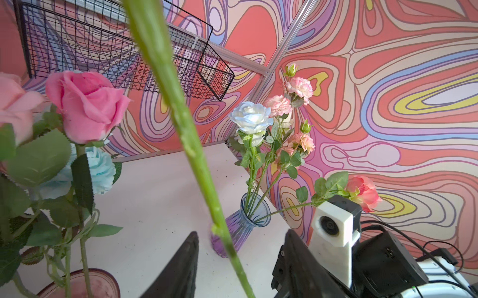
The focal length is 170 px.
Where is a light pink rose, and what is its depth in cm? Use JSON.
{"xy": [277, 102], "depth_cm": 41.8}
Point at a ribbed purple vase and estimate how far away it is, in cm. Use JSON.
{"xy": [241, 224], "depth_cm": 48.0}
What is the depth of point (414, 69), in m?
0.528
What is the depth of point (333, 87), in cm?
67.6
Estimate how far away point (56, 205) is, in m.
0.167
